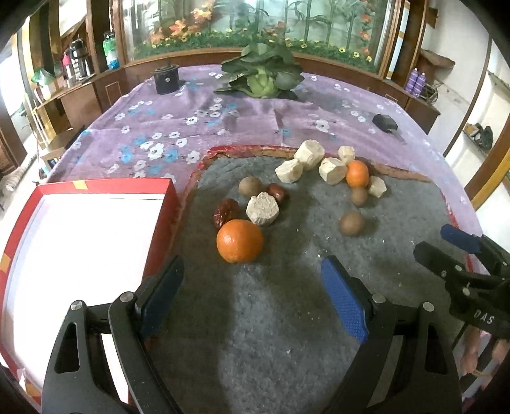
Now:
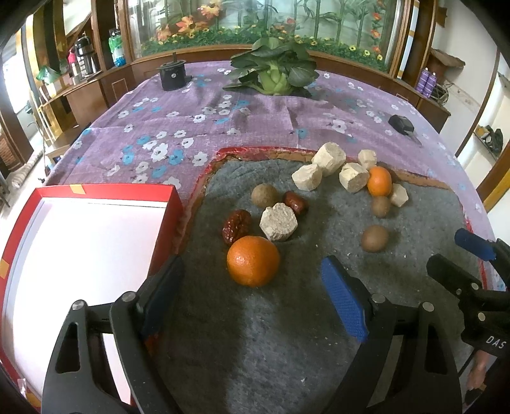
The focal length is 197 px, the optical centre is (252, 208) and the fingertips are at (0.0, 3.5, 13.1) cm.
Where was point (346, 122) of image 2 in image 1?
[329, 122]
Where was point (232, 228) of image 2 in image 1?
[222, 214]
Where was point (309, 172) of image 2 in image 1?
[291, 166]
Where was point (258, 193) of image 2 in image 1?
[245, 184]
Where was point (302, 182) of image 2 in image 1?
[284, 175]
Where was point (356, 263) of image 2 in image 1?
[335, 247]
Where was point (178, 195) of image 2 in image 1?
[174, 188]
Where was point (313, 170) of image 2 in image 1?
[294, 164]
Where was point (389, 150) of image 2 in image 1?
[370, 147]
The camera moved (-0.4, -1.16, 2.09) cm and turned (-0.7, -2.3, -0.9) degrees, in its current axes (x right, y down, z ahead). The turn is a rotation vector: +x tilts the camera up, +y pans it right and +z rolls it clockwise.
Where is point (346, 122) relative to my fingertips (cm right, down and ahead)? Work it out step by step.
Match in image 1: (329, 122)
Lens distortion: too large to triangulate
Depth ≈ 25.5 cm
Right of the camera ≈ 14.3 cm
Down from the camera ≈ -13.1 cm
Offset = (right, down, depth) - fingertips = (14.3, -13.1, 25.5) - (0.0, 3.5, 13.1) = (14.3, -16.6, 12.4) cm
Between the fingers? no
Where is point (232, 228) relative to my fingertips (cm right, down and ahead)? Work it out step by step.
Match in image 1: (222, 214)
Lens distortion: small
Without the rotation = (222, 214) rotated by (0.7, 2.3, 0.9) degrees = (230, 211)
Parallax in y = 211 - 228 = -17 px
Pixels from centre = 211 - 208 = 3 px
Depth = (focal length · move down - pixels from centre · move ahead) / parallax = (197 · (-1.16) - 3 · 2.09) / (-17) = (-228.52 - 6.27) / (-17) = -234.79 / (-17) = 13.8 cm
Right of the camera = (x - centre x) · depth / focal length = (232 - 252) · 13.8 / 197 = -1.4 cm
Down from the camera = (y - centre y) · depth / focal length = (228 - 208) · 13.8 / 197 = 1.4 cm
Offset = (right, down, depth) - fingertips = (-1.4, 1.4, 13.8) - (0.0, 3.5, 13.1) = (-1.4, -2.1, 0.7) cm
Between the fingers? maybe
